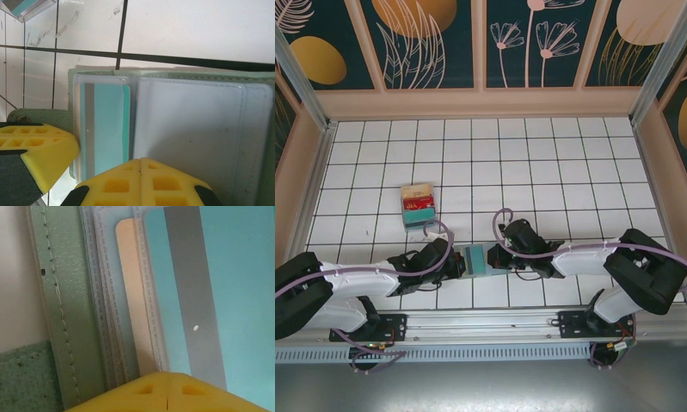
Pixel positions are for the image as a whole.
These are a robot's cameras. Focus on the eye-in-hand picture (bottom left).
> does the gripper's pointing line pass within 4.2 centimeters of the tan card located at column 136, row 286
yes
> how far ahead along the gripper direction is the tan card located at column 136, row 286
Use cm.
1.0
